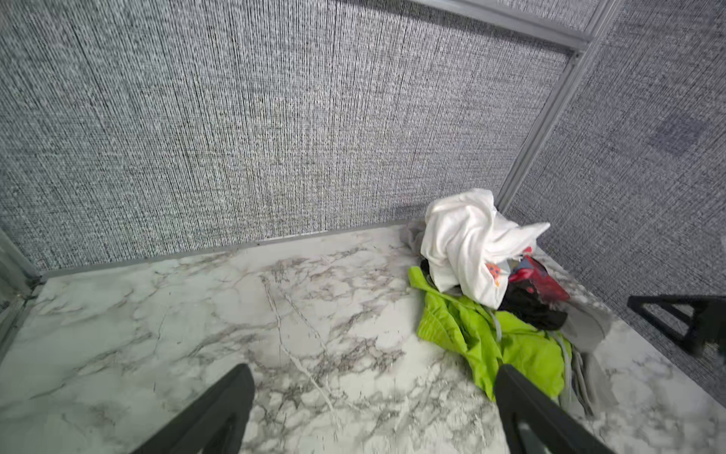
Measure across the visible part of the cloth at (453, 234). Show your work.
Physical span ≈ 16.6 cm
Opposite edges: (425, 218), (505, 263)
Span in the image = √((505 - 425)² + (263 - 218)²) = 92 px
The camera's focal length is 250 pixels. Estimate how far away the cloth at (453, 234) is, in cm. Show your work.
Distance = focal length × physical span / span in the image = 250 × 16.6 / 92 = 45.1 cm
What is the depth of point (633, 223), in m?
0.622
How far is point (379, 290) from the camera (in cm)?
53.8
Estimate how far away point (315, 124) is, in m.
0.523
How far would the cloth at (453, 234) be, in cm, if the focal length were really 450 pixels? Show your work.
Distance = focal length × physical span / span in the image = 450 × 16.6 / 92 = 81.2 cm
